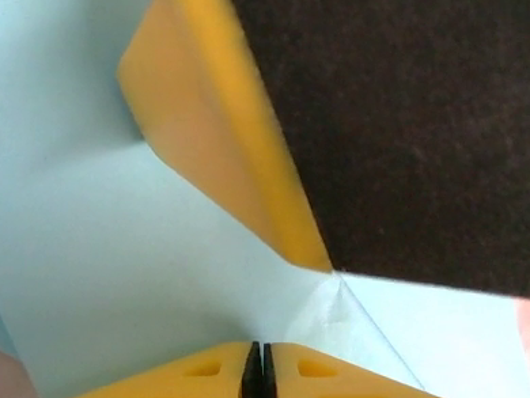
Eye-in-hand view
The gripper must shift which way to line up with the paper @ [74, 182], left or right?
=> left
